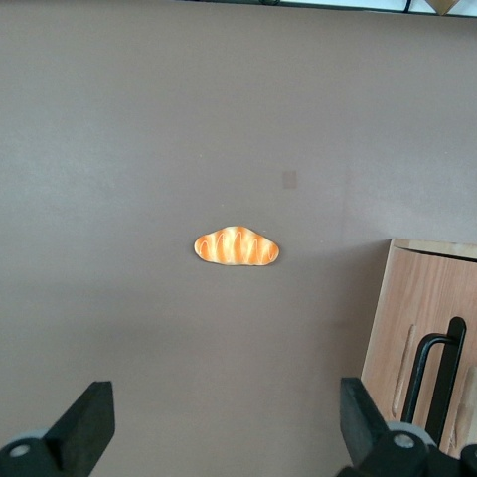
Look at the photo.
- In the wrist cam view, is the slim black handle at (446, 380) up or down from where the gripper points, and by how much? (Unit: mm) Answer in JSON. Use signs: + is down.
- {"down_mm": 118}
